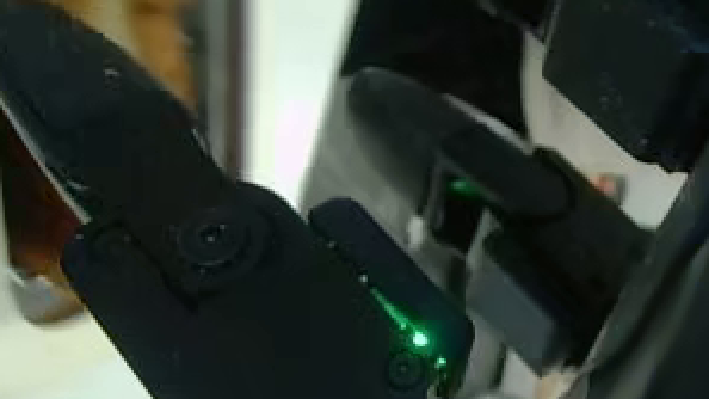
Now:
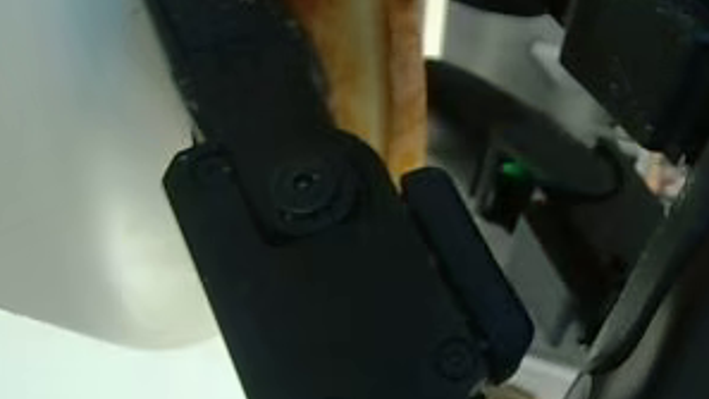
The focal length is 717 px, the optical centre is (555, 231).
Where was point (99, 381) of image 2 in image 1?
out of view
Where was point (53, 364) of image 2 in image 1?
out of view
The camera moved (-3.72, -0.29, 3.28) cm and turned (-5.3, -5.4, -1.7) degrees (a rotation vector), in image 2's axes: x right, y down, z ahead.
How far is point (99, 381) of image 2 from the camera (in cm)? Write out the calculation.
Match in image 1: out of view, so can't triangulate
Depth by eye: about 32.6 cm
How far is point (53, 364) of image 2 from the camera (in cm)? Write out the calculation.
Match in image 1: out of view, so can't triangulate
Depth by eye: about 29.8 cm
